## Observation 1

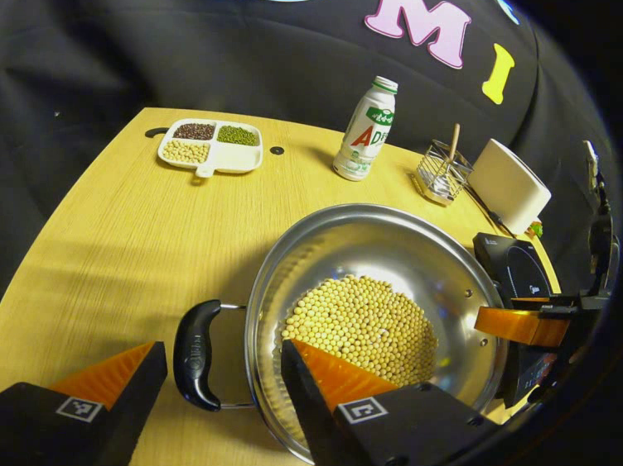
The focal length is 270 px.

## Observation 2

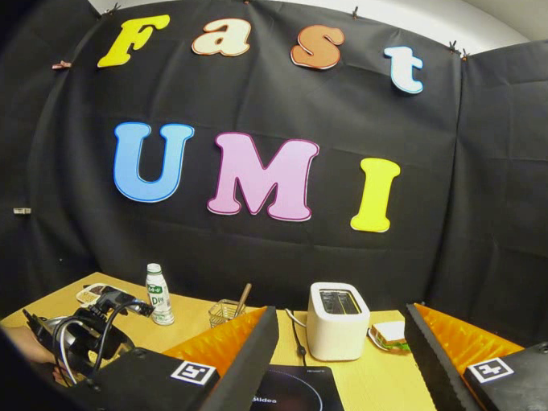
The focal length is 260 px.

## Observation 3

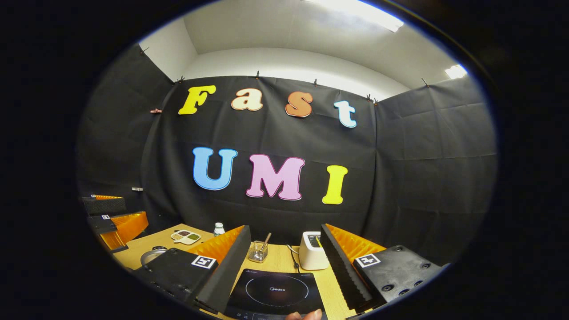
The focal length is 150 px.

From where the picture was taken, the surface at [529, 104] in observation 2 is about 58.2 cm away.
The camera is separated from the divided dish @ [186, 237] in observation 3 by 56.6 cm.
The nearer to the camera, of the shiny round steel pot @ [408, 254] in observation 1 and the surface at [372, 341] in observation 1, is the surface at [372, 341] in observation 1.
